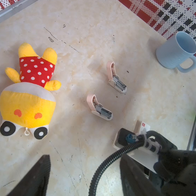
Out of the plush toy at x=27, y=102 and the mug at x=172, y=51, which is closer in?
The plush toy.

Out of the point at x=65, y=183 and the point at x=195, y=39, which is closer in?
The point at x=65, y=183.

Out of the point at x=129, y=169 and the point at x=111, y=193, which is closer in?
The point at x=129, y=169.

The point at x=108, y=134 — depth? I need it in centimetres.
Roughly 35.0 cm.

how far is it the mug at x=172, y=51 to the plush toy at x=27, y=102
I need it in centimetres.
Roughly 49.3 cm.

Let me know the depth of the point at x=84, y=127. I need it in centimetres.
Roughly 33.3 cm.

